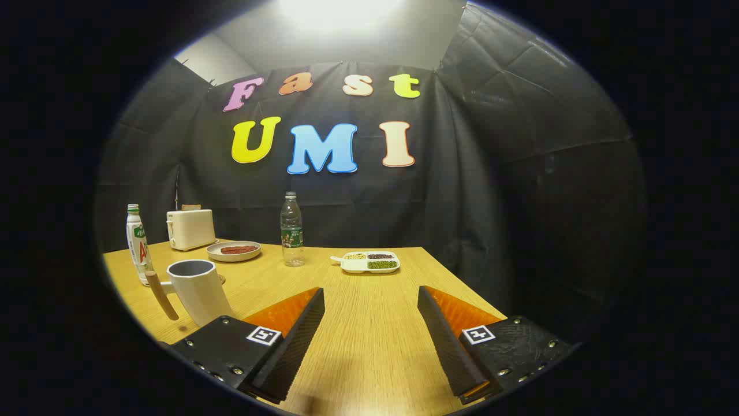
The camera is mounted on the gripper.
Q: The wooden table at (369, 346) is it farther from camera than the surface at (380, 326)? (Y/N)
A: N.
Q: Which one is farther, camera-wise: the surface at (403, 327) or the surface at (223, 268)?
A: The surface at (223, 268).
Q: please estimate depth for the surface at (487, 129)
(in centimeters)
A: 61.9 cm.
